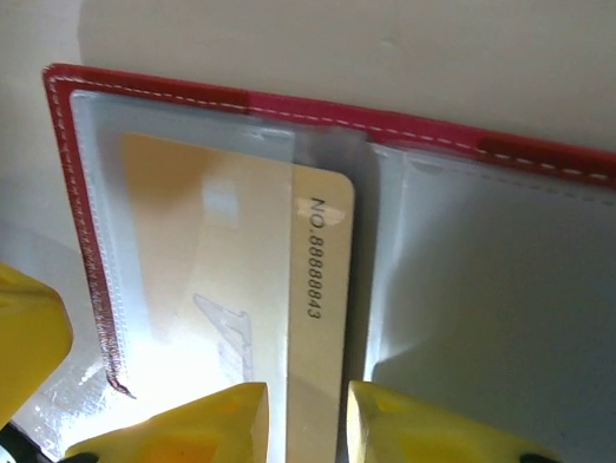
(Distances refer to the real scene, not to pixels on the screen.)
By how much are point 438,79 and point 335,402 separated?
0.07 m

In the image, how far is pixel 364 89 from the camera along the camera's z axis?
0.08 metres

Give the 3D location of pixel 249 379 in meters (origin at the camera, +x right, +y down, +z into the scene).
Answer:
(-0.014, 0.037, 0.113)

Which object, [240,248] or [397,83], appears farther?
[240,248]

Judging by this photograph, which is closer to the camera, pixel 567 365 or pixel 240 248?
pixel 567 365

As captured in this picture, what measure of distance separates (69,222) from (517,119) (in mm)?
128

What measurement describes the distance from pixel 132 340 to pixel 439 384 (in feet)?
0.30

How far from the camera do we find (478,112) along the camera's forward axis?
0.07 meters

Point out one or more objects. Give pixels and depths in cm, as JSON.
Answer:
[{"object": "credit card", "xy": [322, 347], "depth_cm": 9.6}]

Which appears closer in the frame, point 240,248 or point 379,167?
point 379,167

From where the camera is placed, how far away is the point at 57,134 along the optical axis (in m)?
0.12

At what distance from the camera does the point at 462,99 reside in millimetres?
70

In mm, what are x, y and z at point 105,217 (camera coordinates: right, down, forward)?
(-52, -3, 118)

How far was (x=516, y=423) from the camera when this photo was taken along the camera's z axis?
0.272 feet

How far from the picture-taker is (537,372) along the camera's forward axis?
7.7 cm

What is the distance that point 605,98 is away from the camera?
0.06 m

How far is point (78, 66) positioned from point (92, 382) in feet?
0.40

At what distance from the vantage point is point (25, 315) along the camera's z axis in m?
0.10
